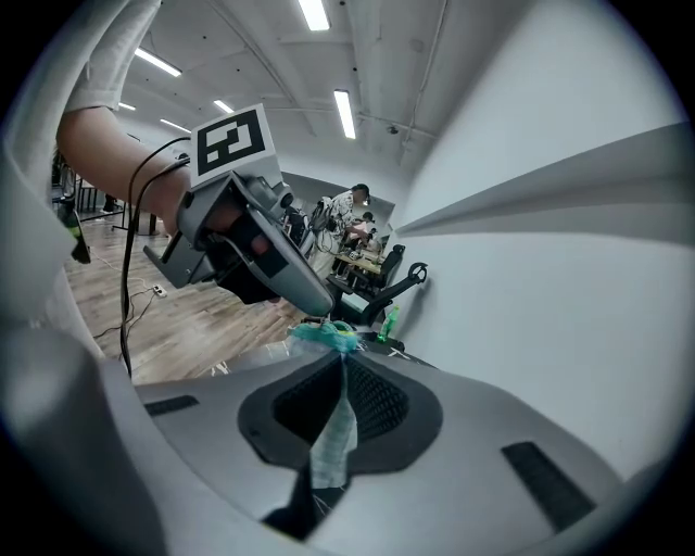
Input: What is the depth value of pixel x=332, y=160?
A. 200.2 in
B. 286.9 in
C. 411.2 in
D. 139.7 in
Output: D
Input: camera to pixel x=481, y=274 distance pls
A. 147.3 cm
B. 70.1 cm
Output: B
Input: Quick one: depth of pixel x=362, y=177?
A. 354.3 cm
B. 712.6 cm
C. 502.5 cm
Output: A
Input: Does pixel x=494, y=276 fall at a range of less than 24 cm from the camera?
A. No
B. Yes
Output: A
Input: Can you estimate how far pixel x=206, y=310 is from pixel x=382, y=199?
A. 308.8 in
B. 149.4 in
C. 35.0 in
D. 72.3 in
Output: B
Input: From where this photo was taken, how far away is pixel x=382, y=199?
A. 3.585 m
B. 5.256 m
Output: A
